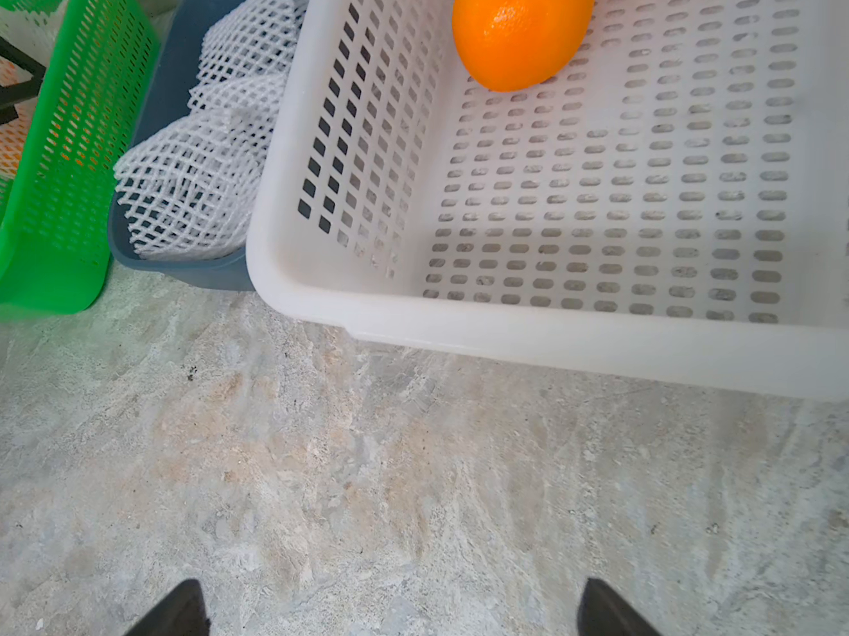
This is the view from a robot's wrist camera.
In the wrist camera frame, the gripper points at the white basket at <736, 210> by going up.
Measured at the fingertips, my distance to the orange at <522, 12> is 26.2cm.
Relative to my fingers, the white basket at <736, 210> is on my right.
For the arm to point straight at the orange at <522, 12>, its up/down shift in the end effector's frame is 13.5cm up.
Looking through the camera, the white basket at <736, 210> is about 21.0cm away.
